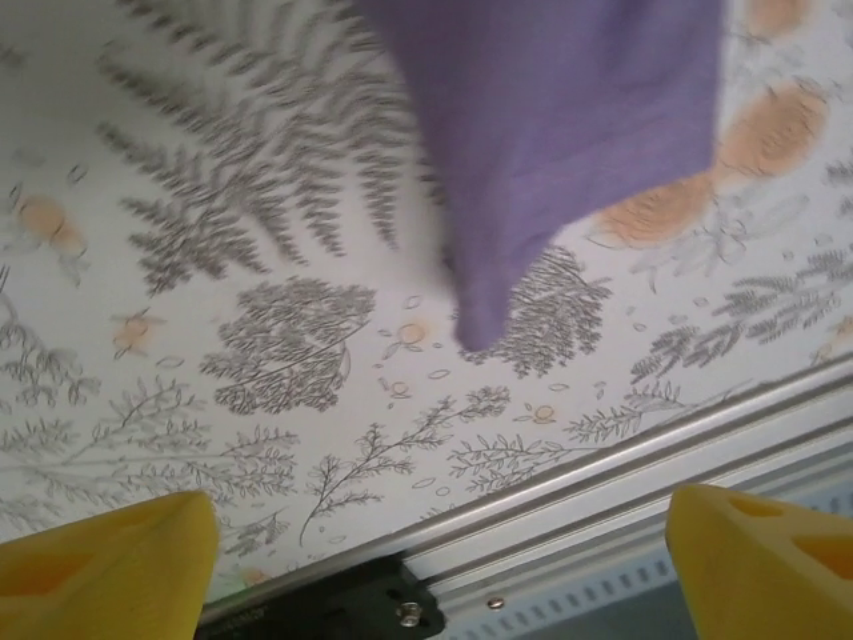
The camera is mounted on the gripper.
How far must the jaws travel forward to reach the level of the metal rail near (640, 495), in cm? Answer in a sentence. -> The forward distance from the fingertips along the tool axis to the metal rail near (640, 495) is 12.8 cm.
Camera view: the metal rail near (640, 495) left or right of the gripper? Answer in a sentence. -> To reach the metal rail near (640, 495), the hand has to go right.
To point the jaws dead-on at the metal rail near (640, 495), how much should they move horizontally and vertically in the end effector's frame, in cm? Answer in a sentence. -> To center the metal rail near (640, 495) on the tool axis, the gripper moves 10.4 cm to the right and 12.2 cm down.
